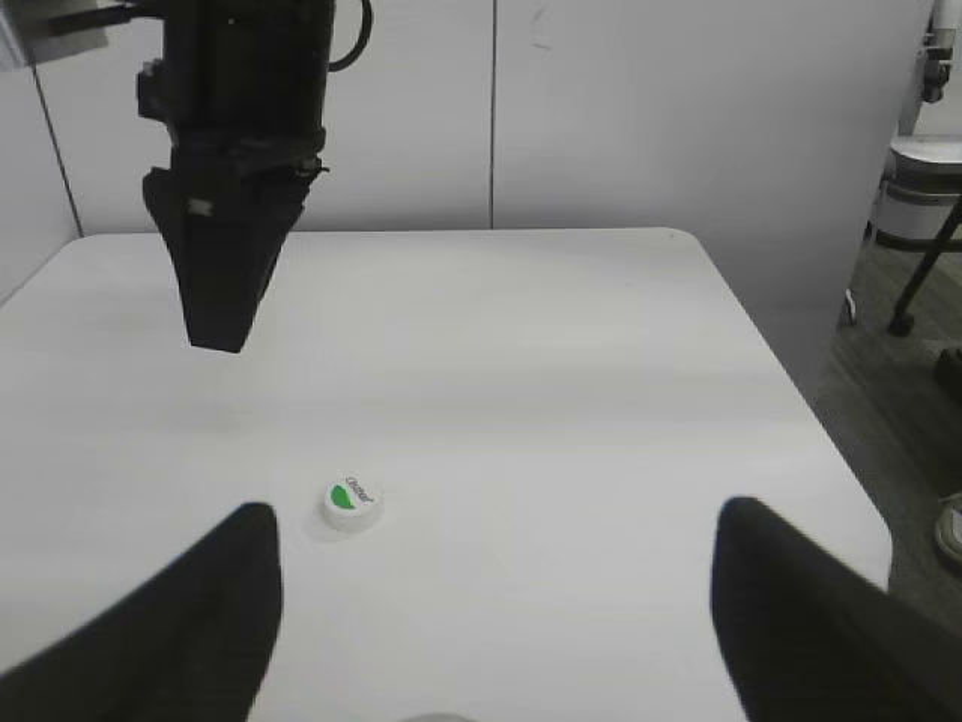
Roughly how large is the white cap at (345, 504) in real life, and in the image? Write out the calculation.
Real size ≈ 3.3 cm
Edges: (322, 504), (382, 504)
Size in pixels = 382 - 322 = 60 px
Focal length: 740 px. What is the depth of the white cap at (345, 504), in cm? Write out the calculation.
Distance = focal length · real size / size in pixels = 740 · 3.3 / 60 = 40.7 cm
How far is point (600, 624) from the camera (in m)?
0.348
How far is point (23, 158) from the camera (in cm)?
66.4
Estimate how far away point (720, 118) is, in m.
0.718
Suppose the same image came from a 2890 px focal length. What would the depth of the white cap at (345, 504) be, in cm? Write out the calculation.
Distance = focal length · real size / size in pixels = 2890 · 3.3 / 60 = 158.9 cm
